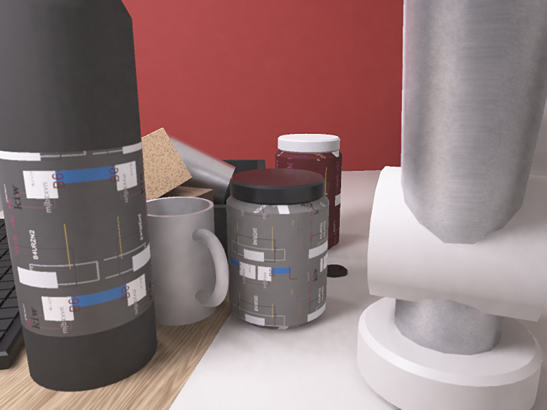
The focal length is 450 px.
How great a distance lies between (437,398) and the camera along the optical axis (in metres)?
0.255

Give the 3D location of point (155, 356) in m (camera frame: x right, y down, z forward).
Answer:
(-0.086, 0.111, 0.329)

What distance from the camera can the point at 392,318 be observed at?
313 millimetres

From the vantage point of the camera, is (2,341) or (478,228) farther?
(2,341)

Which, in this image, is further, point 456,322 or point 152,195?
point 152,195

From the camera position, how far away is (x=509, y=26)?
17.3cm

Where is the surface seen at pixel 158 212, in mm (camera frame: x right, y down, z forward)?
(-103, 7, 404)

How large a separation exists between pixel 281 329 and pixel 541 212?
20.9 centimetres

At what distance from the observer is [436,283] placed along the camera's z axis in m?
0.256

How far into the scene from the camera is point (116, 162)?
272 millimetres

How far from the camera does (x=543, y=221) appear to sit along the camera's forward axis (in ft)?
0.768

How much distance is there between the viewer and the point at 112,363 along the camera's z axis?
29.5 cm

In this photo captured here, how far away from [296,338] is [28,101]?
0.806 feet

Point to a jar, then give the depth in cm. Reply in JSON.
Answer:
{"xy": [277, 247], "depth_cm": 34.0}

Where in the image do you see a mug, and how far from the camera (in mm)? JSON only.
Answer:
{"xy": [185, 260], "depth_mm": 359}

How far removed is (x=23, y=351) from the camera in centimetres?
33.5

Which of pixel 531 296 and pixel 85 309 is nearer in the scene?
pixel 531 296

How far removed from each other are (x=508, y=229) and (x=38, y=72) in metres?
0.263

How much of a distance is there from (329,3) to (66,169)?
2.730ft
